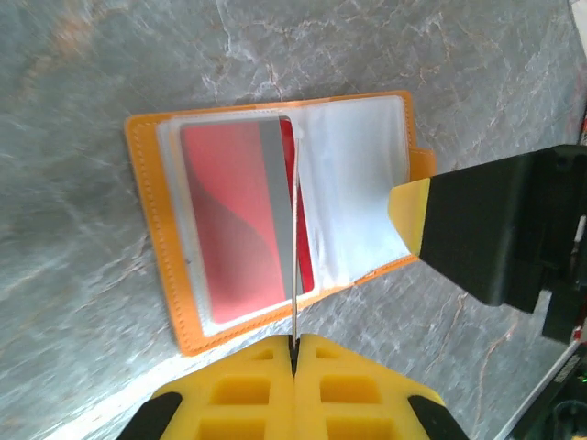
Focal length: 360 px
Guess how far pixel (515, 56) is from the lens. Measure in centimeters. ~28.5 cm
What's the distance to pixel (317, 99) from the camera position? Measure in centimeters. ~18.4 cm
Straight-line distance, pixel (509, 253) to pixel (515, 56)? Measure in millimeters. ~229 mm
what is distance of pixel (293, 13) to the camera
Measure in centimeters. ~18.0 cm
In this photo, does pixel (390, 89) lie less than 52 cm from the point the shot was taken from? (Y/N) Y
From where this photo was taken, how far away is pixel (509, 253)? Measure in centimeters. ~13.5 cm
